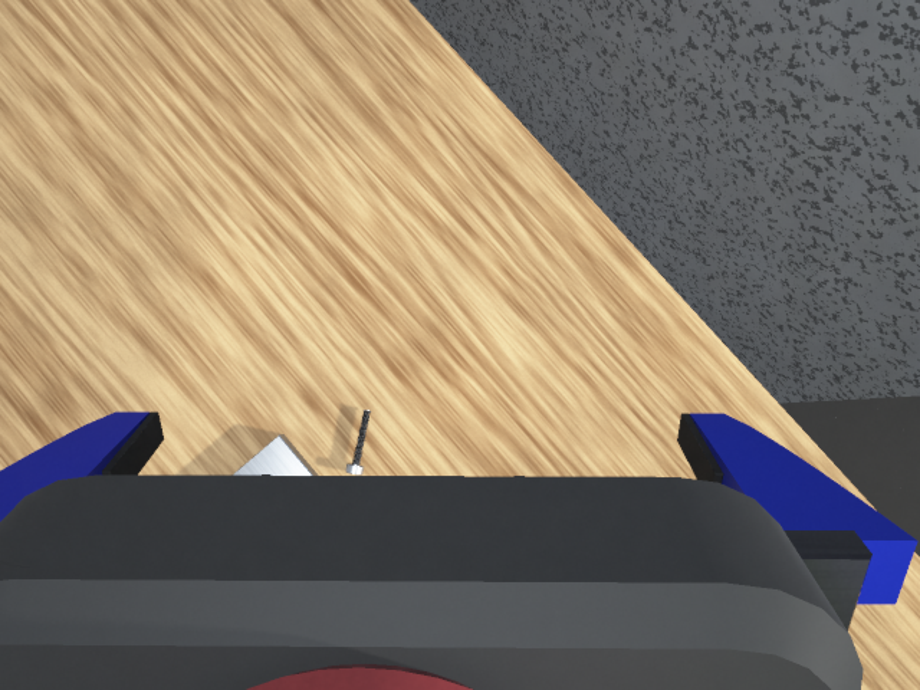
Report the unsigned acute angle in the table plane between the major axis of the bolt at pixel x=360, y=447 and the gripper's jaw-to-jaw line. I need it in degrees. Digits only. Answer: 79
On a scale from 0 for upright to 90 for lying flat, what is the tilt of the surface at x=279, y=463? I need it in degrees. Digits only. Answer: 90
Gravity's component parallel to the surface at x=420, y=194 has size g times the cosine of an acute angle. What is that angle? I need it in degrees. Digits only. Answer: 90
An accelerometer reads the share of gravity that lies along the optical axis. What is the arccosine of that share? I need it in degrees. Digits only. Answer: 6
